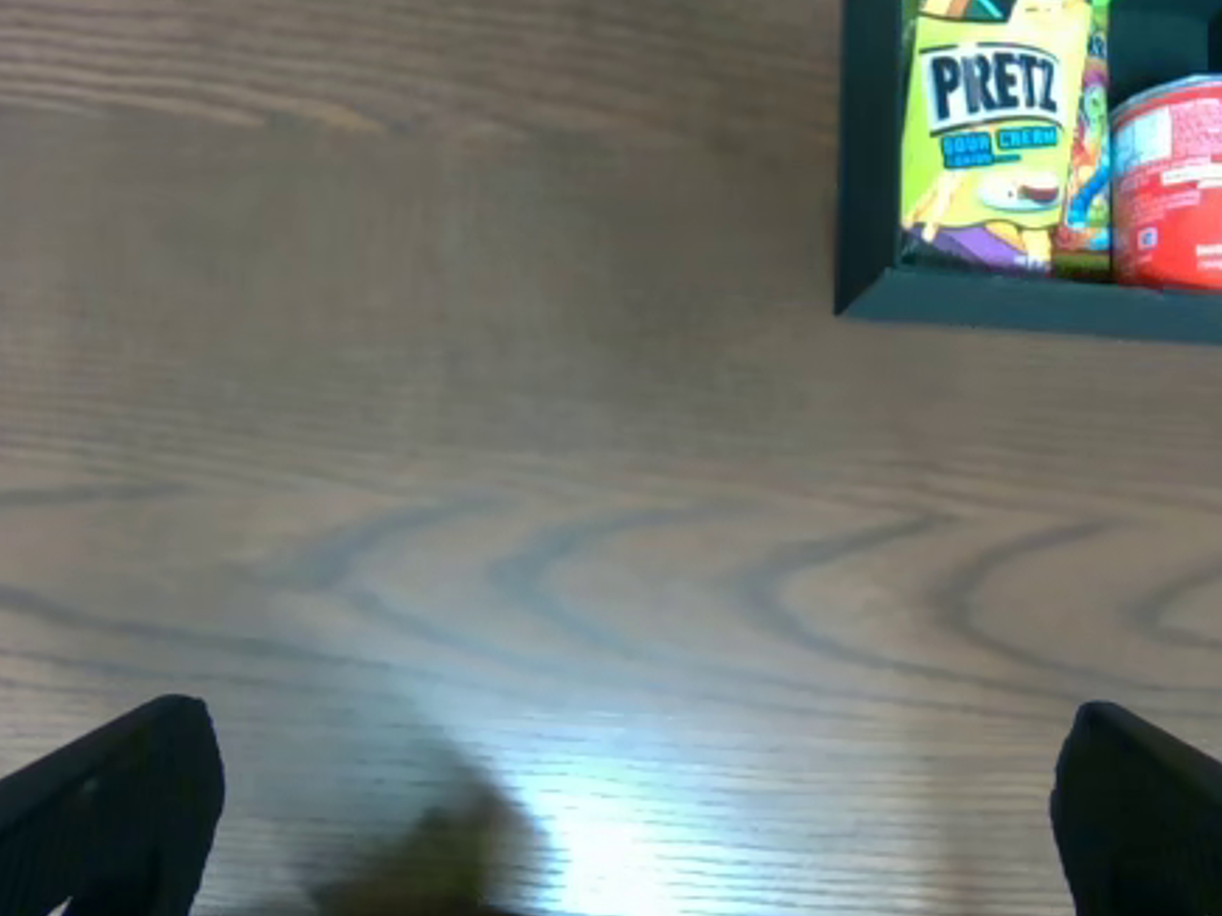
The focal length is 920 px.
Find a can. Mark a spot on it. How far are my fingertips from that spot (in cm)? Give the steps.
Where the fingertips would meet: pixel (624, 748), depth ≈ 9.5 cm
Can: pixel (1195, 147), depth ≈ 40.3 cm
Forward = object depth - fingertip depth = 40.3 - 9.5 = 30.8 cm
Right of the fingertips ≈ 25.1 cm
Down from the fingertips ≈ -15.8 cm
Distance = √(forward² + right² + down²) = √(30.8² + 25.1² + (-15.8)²) = 42.8 cm
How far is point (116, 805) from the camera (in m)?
0.079
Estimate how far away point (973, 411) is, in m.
0.456
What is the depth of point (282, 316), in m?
0.441
